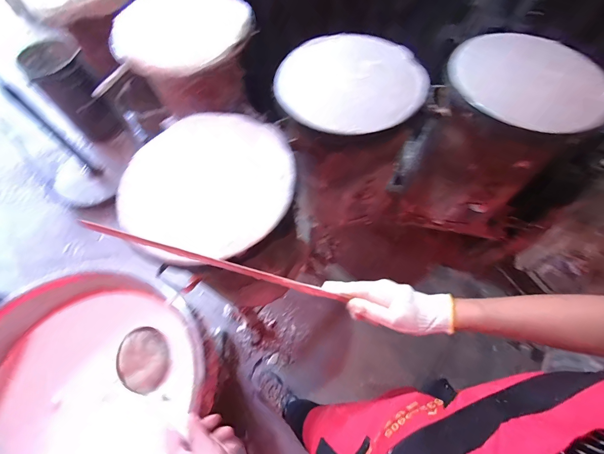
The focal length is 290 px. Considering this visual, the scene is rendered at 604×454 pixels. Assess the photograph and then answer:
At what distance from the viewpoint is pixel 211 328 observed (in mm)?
1240

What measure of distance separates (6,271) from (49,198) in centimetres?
49.1

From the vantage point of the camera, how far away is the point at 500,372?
1.137m

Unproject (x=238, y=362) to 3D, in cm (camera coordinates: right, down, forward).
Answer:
(-26.7, 56.5, 121.7)

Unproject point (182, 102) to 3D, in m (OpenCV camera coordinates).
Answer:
(-0.406, -0.423, 0.989)

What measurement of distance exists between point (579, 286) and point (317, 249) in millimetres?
960

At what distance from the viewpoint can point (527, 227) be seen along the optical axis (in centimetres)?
100.9

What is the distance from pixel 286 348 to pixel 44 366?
0.832 meters

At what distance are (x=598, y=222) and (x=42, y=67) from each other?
2.406 meters

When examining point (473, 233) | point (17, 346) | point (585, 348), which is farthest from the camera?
point (473, 233)

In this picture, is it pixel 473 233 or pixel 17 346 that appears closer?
pixel 17 346

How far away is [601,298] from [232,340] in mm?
1196

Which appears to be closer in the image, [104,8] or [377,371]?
[377,371]

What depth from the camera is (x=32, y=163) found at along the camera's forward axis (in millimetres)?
1680

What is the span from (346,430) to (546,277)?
36.60 inches

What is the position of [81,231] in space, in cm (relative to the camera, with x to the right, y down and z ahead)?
(-117.8, 2.3, 155.5)

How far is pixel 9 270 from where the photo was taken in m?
1.287

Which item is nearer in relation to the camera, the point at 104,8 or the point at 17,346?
the point at 17,346

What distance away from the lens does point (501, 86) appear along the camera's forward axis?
838 mm

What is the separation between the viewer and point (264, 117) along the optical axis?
4.339 feet

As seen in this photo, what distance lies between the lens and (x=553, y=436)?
0.678ft

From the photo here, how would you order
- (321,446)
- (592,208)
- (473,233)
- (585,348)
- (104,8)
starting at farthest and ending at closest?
(104,8) → (473,233) → (592,208) → (321,446) → (585,348)

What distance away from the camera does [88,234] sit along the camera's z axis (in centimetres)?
155.8
